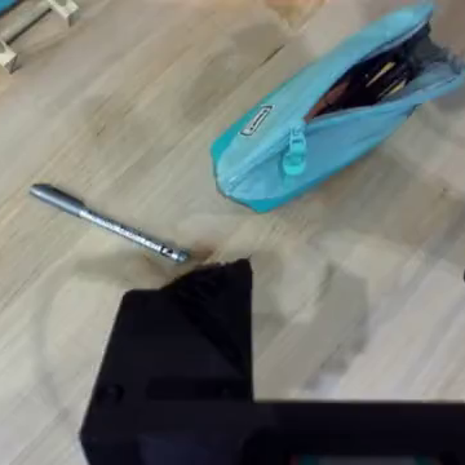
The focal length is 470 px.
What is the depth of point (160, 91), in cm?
42.7
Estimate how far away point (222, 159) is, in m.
0.396
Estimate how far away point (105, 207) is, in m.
0.406
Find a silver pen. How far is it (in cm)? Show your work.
Position in the image: (107, 222)
Opposite edges: (31, 186), (188, 260)
Apparent size = √((188 − 31)² + (260 − 186)²) = 174 px
Real size ≈ 14.3 cm
Distance = focal length × real size / apparent size = 470 × 14.3 / 174 = 38.6 cm
